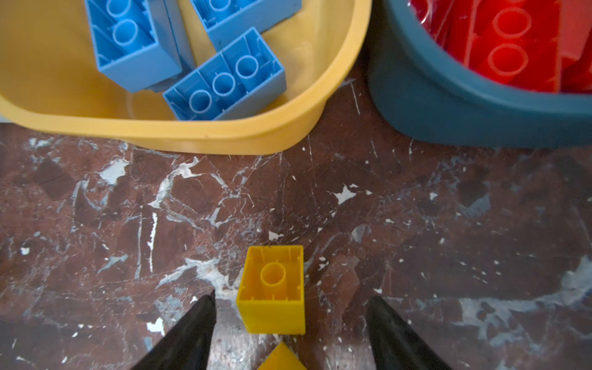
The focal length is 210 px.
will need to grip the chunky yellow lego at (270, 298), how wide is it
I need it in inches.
1.2

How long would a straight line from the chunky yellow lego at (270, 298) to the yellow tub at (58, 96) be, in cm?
14.2

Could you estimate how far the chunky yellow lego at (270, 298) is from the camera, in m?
0.102

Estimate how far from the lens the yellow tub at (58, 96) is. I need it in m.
0.105

